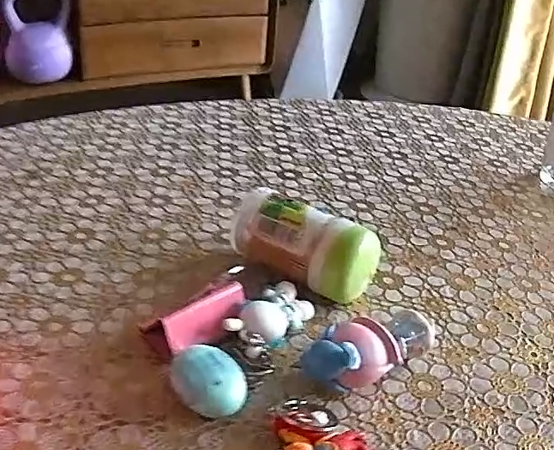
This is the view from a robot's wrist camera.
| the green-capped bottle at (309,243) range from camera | 34.9cm |
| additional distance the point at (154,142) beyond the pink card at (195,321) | 22.1cm |
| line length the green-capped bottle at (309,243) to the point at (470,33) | 159.2cm |
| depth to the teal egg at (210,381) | 27.8cm |
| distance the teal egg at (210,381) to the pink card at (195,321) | 4.2cm |
